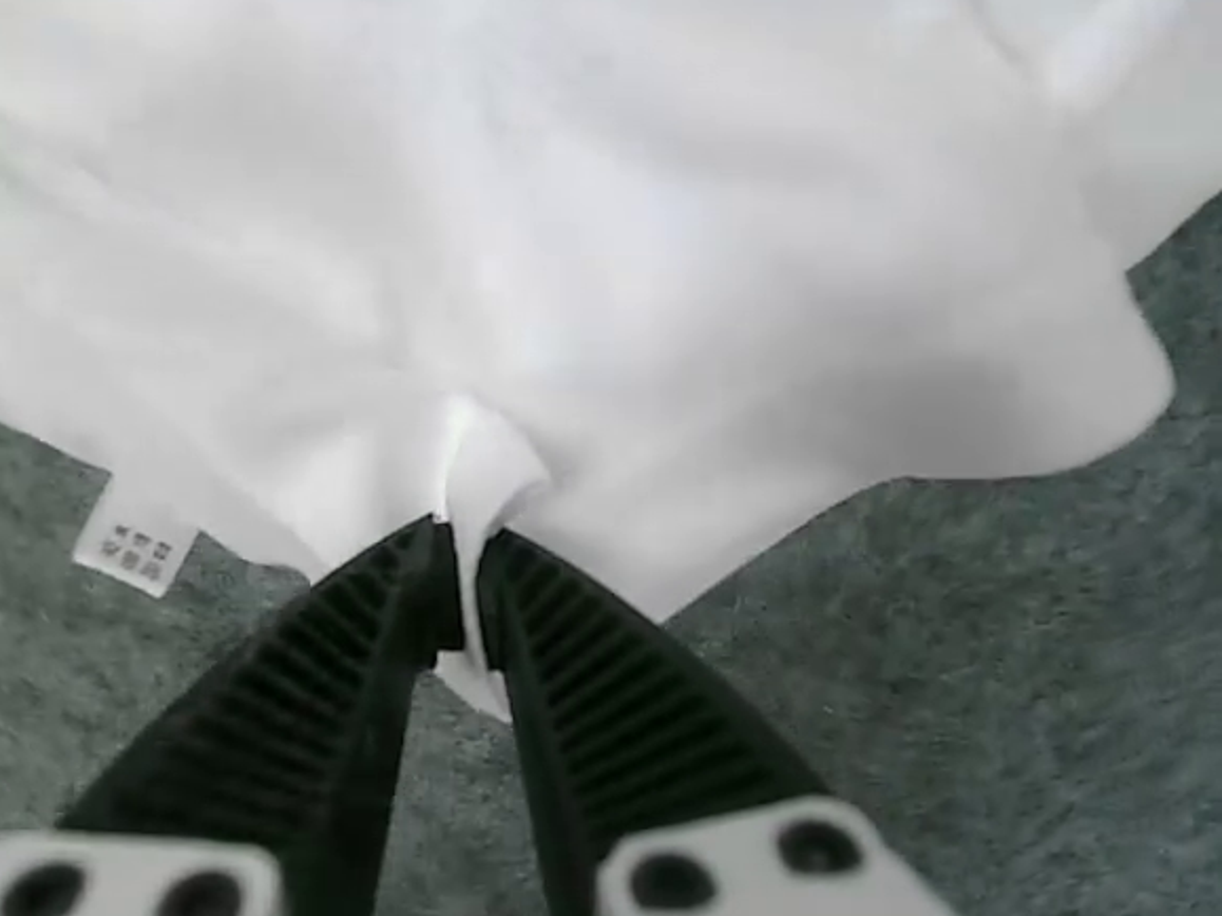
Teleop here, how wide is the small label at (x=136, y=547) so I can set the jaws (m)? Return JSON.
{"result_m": 0.020}
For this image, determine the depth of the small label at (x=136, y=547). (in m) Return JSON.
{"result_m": 0.191}
